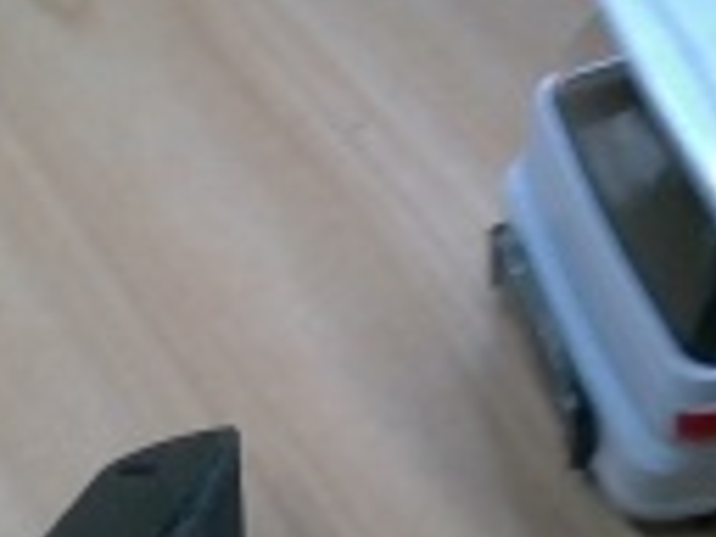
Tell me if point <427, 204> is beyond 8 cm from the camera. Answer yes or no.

yes

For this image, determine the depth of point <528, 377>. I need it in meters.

0.120 m

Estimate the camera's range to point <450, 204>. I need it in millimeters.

135 mm

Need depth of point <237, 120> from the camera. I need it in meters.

0.146 m

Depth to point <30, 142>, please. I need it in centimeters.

14.7 cm

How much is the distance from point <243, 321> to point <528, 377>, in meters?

0.030 m

